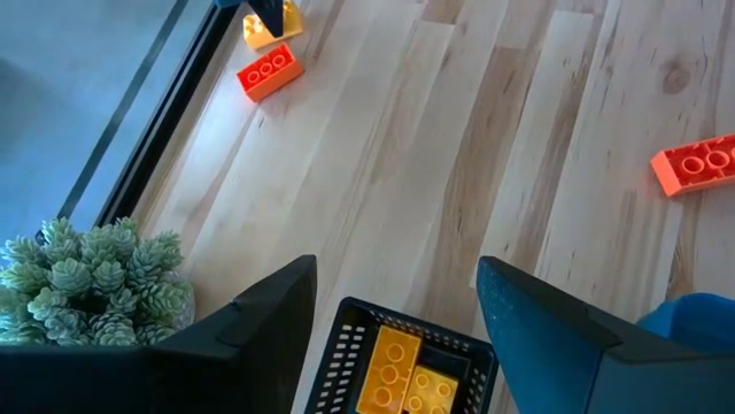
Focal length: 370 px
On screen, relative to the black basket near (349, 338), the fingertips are higher.
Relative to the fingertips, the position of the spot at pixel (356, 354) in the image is lower.
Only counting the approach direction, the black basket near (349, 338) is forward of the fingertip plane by 13.7 cm.
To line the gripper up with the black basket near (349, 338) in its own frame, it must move 13.3 cm down.
